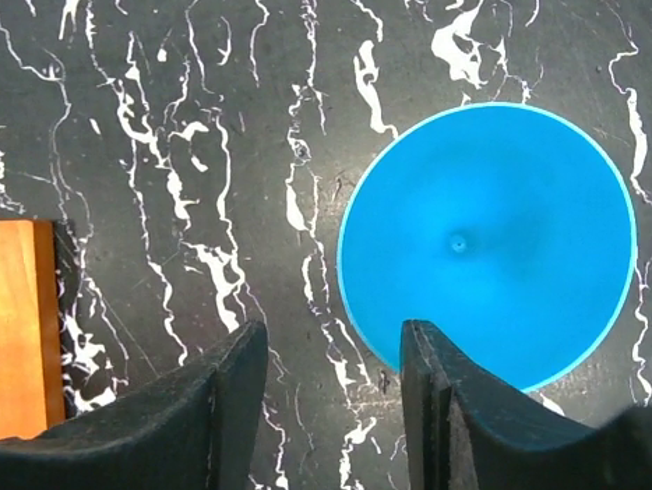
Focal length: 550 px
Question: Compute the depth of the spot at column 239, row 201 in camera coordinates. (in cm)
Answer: 33.2 cm

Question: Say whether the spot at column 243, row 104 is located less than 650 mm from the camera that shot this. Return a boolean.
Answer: true

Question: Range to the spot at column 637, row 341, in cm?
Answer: 29.9 cm

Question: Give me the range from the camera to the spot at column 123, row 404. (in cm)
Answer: 8.7 cm

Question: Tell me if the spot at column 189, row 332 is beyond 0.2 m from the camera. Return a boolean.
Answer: true

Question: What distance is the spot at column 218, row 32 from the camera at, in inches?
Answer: 13.0 in

